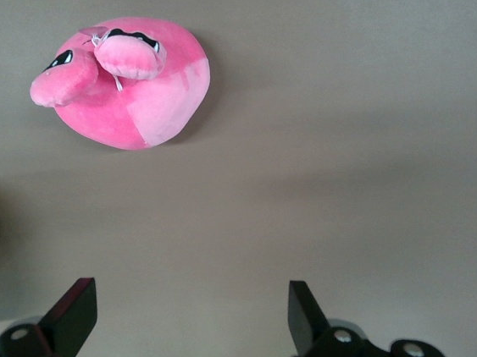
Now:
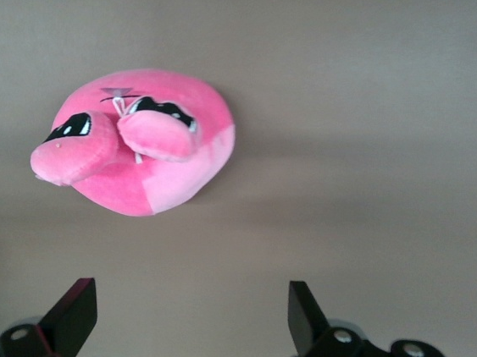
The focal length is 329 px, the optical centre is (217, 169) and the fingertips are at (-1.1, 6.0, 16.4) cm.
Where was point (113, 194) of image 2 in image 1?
[105, 123]
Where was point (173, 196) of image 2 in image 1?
[158, 123]
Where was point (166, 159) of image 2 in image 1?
[136, 75]
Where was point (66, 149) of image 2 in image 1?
[54, 74]
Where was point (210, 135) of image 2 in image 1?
[182, 64]
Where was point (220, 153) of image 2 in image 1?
[196, 83]
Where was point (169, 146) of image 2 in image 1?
[135, 61]
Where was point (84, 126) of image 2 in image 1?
[67, 57]
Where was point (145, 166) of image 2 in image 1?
[126, 92]
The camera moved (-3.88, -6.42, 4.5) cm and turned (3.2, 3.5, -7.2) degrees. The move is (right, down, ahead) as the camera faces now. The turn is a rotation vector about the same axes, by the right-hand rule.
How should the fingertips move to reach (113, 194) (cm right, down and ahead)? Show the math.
In image 1: (105, 123)
Lens distortion: small
With the camera's turn undone = (105, 123) rotated by (-3.2, -3.5, 7.2) degrees = (89, 126)
Shift in y = 126 - 194 = -68 px
Pixels from centre = 126 - 169 = -43 px
Depth = (focal length · move down - pixels from centre · move ahead) / shift = (329 · (-6.42) - (-43) · 4.5) / (-68) = (-2112.18 - (-193.5)) / (-68) = -1918.68 / (-68) = 28.2 cm
Right of the camera = (x - centre x) · depth / focal length = (113 - 217) · 28.2 / 329 = -8.9 cm
Down from the camera = (y - centre y) · depth / focal length = (194 - 169) · 28.2 / 329 = 2.1 cm
From the fingertips = (right, down, depth) - fingertips = (-8.9, 2.1, 28.2) - (-1.1, 6.0, 16.4) = (-7.8, -3.9, 11.8) cm
Between the fingers? no
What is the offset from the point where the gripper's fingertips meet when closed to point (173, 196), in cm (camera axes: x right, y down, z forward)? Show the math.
In image 1: (158, 123)
Lens distortion: small
With the camera's turn undone = (158, 123) rotated by (-3.2, -3.5, 7.2) degrees = (143, 133)
Shift in y = 133 - 196 = -63 px
Pixels from centre = 133 - 169 = -36 px
Depth = (focal length · move down - pixels from centre · move ahead) / shift = (329 · (-6.42) - (-36) · 4.5) / (-63) = (-2112.18 - (-162)) / (-63) = -1950.18 / (-63) = 31.0 cm
Right of the camera = (x - centre x) · depth / focal length = (173 - 217) · 31.0 / 329 = -4.1 cm
Down from the camera = (y - centre y) · depth / focal length = (196 - 169) · 31.0 / 329 = 2.5 cm
From the fingertips = (right, down, depth) - fingertips = (-4.1, 2.5, 31.0) - (-1.1, 6.0, 16.4) = (-3.0, -3.5, 14.6) cm
Between the fingers? no
